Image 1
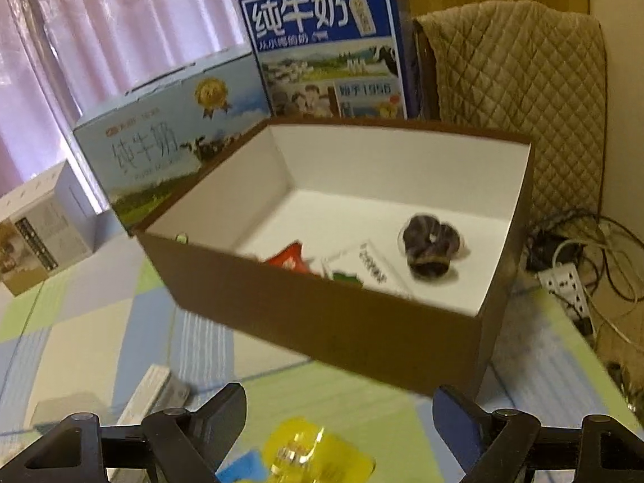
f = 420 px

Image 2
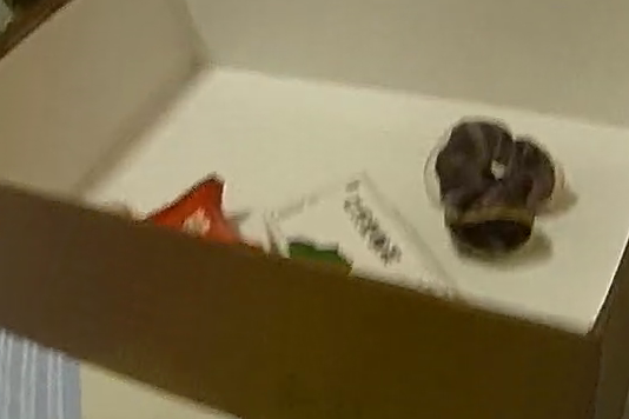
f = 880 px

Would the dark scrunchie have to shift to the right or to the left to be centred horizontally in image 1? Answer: Left
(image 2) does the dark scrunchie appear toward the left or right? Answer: Right
